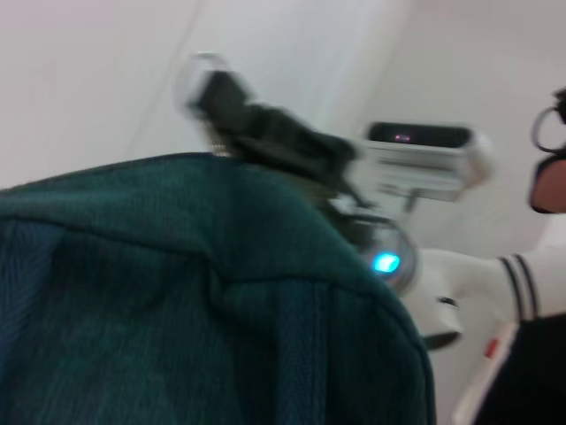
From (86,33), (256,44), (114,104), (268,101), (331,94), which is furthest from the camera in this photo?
(331,94)

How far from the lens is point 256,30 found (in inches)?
33.11

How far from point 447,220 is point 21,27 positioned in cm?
132.5

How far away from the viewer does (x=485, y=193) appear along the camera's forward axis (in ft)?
5.11

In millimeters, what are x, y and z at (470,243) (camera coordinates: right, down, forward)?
(557, 83, 1560)

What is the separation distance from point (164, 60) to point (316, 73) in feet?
1.84

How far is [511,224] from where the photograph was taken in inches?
60.83

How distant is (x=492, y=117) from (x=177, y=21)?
1.12m

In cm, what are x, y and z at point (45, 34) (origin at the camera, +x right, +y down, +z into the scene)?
(-20.9, -16.3, 49.0)

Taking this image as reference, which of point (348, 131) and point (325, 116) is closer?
point (325, 116)

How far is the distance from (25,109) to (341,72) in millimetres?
939

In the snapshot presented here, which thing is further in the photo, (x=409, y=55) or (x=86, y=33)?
(x=409, y=55)

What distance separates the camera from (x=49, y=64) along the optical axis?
51.1 cm

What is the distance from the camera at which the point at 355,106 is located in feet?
5.18

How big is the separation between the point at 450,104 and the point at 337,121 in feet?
1.10

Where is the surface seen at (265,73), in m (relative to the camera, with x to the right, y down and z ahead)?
(-0.020, -0.247, 0.944)

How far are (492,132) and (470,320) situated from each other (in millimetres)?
568

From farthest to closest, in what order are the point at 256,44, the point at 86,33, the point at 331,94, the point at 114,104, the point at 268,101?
the point at 331,94, the point at 268,101, the point at 256,44, the point at 114,104, the point at 86,33

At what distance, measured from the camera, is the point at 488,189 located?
1557 millimetres

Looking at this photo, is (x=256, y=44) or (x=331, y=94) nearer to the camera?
(x=256, y=44)

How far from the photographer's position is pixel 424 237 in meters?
1.57

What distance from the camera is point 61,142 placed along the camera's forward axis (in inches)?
22.64

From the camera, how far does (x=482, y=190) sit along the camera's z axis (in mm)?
1559
